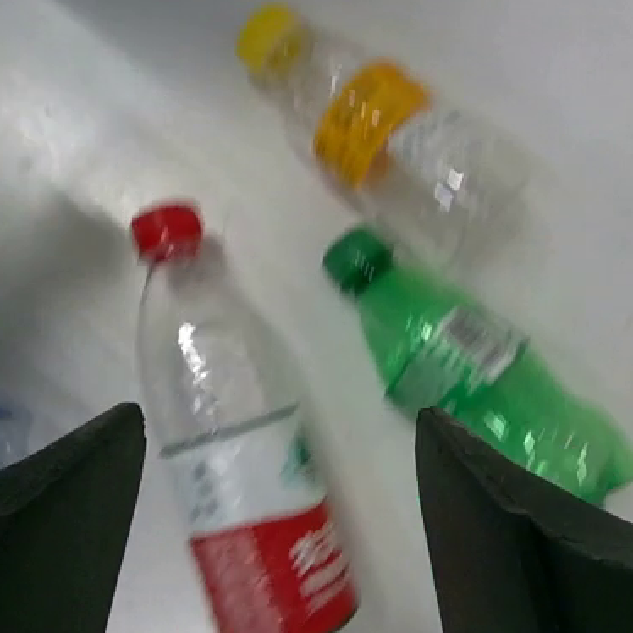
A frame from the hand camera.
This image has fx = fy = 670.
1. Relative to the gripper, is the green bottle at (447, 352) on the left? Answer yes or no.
No.
